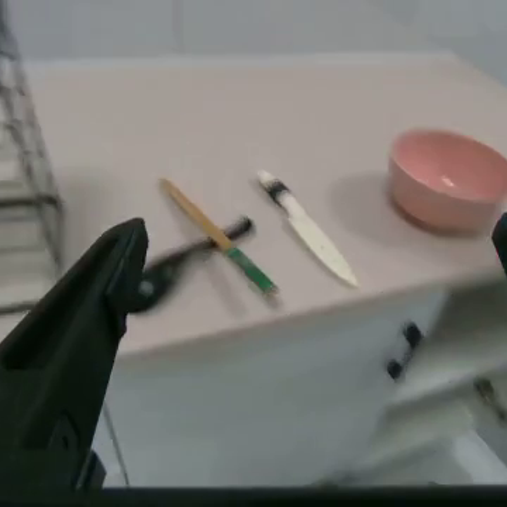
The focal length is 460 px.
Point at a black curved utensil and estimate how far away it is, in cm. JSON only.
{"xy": [162, 272], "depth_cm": 40.5}
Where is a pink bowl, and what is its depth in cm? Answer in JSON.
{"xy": [454, 178], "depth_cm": 58.6}
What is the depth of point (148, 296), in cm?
39.6
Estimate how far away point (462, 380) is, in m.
0.835
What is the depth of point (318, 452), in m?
0.744
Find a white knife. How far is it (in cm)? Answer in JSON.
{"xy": [316, 240], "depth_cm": 48.8}
